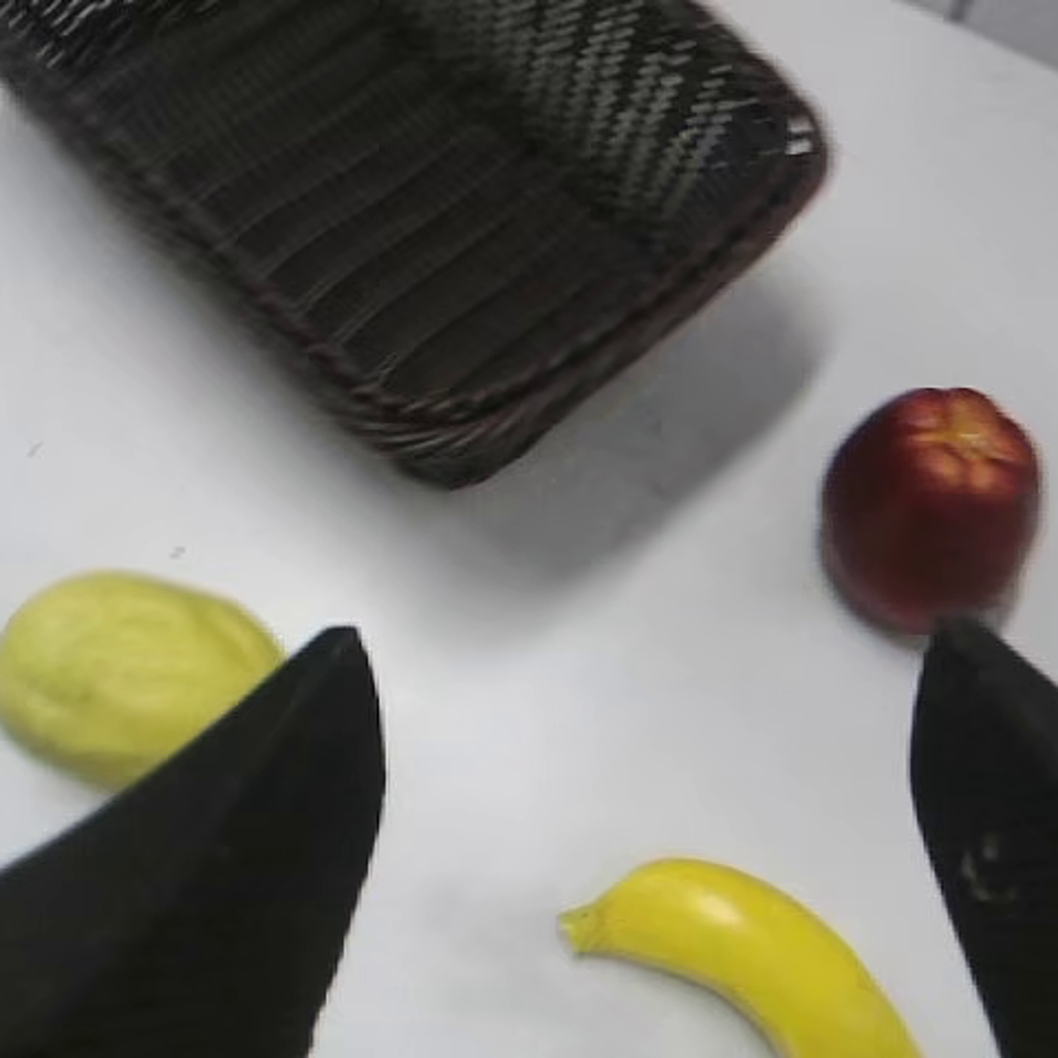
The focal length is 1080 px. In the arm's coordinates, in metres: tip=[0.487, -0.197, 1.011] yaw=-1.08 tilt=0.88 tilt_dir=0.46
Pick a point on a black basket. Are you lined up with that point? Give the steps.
Black basket: at (466, 199)
Where the gripper would land, going straight down: (622, 897)
Offset right in the picture ≈ -0.057 m
Offset up in the picture ≈ 0.245 m
Picture right, in the arm's axes = (cos(yaw), sin(yaw)) = (cos(-1.08), sin(-1.08)) = (0.471, -0.882)
Picture up, in the arm's axes = (-sin(yaw), cos(yaw)) = (0.882, 0.471)
Move = offset right × picture right + offset up × picture up = -0.057 × (0.471, -0.882) + 0.245 × (0.882, 0.471) = (0.189, 0.166) m
Goal = tip + move = (0.487, -0.197) + (0.189, 0.166) = (0.676, -0.031) m
Length of the move = √(0.189² + 0.166²) = 0.252 m
Lined up (within 0.02 m)? 0.252 ≥ 0.02, so no
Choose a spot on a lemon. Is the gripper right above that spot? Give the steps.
Lemon: at (122, 668)
Where the gripper would land, going straight down: (622, 897)
Offset right in the picture ≈ -0.131 m
Offset up in the picture ≈ 0.055 m
Picture right, in the arm's axes = (cos(yaw), sin(yaw)) = (cos(-1.08), sin(-1.08)) = (0.471, -0.882)
Picture up, in the arm's axes = (-sin(yaw), cos(yaw)) = (0.882, 0.471)
Move = offset right × picture right + offset up × picture up = -0.131 × (0.471, -0.882) + 0.055 × (0.882, 0.471) = (-0.013, 0.141) m
Goal = tip + move = (0.487, -0.197) + (-0.013, 0.141) = (0.474, -0.056) m
Length of the move = √((-0.013)² + 0.141²) = 0.142 m
Lined up (within 0.02 m)? 0.142 ≥ 0.02, so no
